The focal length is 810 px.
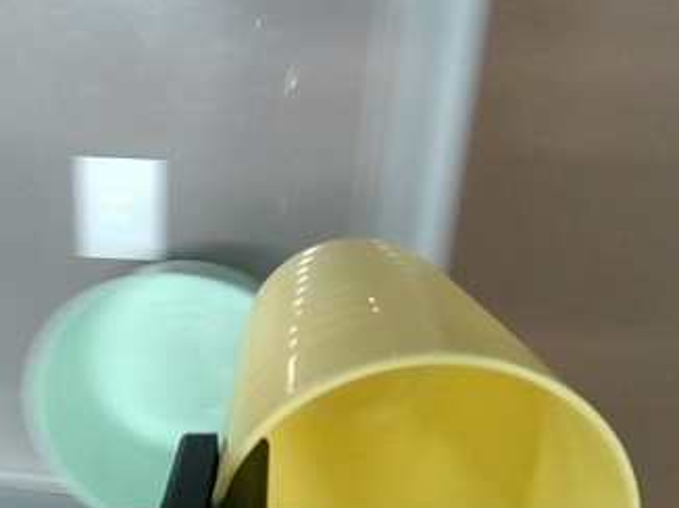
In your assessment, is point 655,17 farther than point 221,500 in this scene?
Yes

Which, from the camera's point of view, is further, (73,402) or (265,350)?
(73,402)

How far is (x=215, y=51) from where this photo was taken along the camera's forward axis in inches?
12.73

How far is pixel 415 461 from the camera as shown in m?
0.216

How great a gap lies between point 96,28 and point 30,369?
0.164 metres

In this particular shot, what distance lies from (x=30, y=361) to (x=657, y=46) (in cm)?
30.6

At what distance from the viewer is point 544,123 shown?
1.110 ft

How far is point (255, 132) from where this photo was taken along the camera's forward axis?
1.103ft

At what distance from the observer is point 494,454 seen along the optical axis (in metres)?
0.202

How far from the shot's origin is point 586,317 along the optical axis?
0.369m

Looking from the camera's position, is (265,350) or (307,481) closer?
(265,350)

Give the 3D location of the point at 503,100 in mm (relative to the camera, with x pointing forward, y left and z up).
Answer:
(335, -67, 63)

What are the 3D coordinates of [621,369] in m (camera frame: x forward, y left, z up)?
(0.379, -0.127, -0.052)

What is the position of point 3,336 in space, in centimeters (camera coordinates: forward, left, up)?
(36.7, 15.7, -3.8)

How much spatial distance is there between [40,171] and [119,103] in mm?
47

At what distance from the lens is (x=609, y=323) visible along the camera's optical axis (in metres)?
0.371

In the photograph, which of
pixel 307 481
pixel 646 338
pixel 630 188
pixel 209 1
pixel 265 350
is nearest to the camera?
pixel 265 350

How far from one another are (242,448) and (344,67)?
0.220 meters

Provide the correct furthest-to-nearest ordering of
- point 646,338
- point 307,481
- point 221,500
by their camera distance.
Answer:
point 646,338 > point 307,481 > point 221,500

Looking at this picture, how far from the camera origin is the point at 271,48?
32.4 centimetres

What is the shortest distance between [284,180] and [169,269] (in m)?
0.064

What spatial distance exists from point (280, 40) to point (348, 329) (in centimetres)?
20.0

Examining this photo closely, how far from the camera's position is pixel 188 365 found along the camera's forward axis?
37.3 cm
